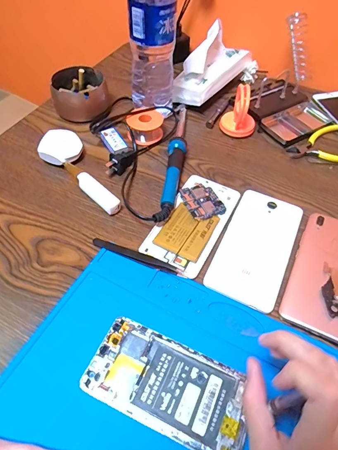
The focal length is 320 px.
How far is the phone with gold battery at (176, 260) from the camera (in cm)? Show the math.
Edge pixels: (213, 181), (166, 263)
Physical span across the line of sight ≈ 11.5 cm
Span in the image = sqrt((213 - 166)^2 + (263 - 181)^2) = 95 px
Distance from the camera = focal length * physical span / span in the image = 320 * 11.5 / 95 = 38.7 cm
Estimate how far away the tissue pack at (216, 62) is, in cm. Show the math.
Edge pixels: (222, 36), (172, 101)
Physical span across the line of sight ≈ 13.9 cm
Span in the image = sqrt((222 - 172)^2 + (101 - 36)^2) = 82 px
Distance from the camera = focal length * physical span / span in the image = 320 * 13.9 / 82 = 54.2 cm
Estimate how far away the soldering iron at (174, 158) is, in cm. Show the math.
Edge pixels: (185, 108), (161, 221)
Physical span across the line of sight ≈ 16.3 cm
Span in the image = sqrt((185 - 161)^2 + (221 - 108)^2) = 116 px
Distance from the camera = focal length * physical span / span in the image = 320 * 16.3 / 116 = 45.0 cm
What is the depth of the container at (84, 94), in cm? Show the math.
Edge pixels: (50, 95), (109, 95)
Physical span across the line of sight ≈ 9.4 cm
Span in the image = 109 - 50 = 59 px
Distance from the camera = focal length * physical span / span in the image = 320 * 9.4 / 59 = 51.0 cm
